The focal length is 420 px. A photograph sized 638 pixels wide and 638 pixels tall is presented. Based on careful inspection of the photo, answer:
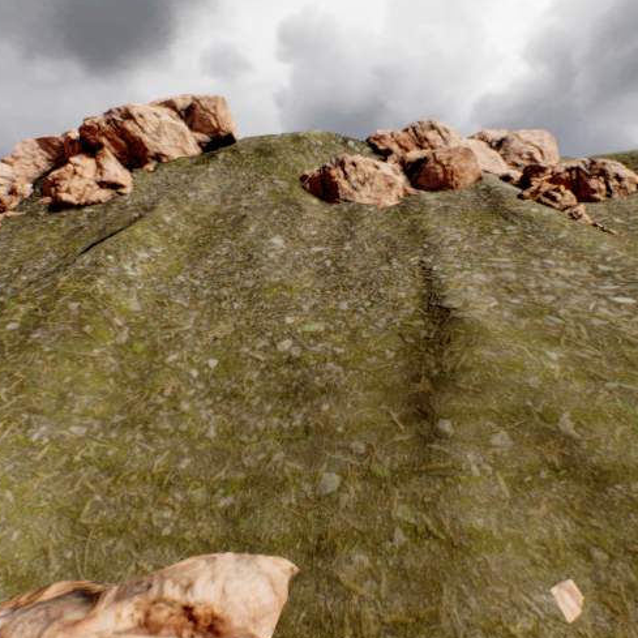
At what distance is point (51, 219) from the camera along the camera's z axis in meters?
63.2

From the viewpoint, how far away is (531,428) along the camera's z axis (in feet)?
68.4

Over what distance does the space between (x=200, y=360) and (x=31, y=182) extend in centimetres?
6322

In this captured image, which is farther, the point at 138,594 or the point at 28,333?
the point at 28,333

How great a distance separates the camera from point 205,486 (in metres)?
23.7

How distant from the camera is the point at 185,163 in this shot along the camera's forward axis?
2792 inches

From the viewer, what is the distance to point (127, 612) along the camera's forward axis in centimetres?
1657

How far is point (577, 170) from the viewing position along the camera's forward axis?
154 feet

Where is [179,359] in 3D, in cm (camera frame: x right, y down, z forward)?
(-1084, 300, 3342)

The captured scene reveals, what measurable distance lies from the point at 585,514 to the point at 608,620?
3.70 metres

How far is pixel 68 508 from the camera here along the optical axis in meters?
23.1

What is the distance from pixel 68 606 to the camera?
17.1 meters

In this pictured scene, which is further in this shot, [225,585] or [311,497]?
[311,497]

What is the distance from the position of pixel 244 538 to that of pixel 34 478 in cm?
1281

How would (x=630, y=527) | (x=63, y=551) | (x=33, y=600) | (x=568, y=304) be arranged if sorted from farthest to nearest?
1. (x=568, y=304)
2. (x=63, y=551)
3. (x=33, y=600)
4. (x=630, y=527)

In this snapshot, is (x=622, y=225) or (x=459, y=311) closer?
(x=459, y=311)

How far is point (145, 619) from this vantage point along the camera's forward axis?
1630cm

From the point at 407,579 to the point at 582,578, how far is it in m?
6.25

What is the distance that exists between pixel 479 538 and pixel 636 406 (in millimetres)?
11110

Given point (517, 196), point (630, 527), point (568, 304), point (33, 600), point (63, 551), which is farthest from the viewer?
point (517, 196)

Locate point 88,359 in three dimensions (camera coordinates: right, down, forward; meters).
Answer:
(-17.41, 2.89, 32.65)

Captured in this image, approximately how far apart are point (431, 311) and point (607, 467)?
15128 mm

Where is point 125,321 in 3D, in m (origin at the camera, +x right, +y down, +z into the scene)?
(-16.39, 0.05, 36.40)
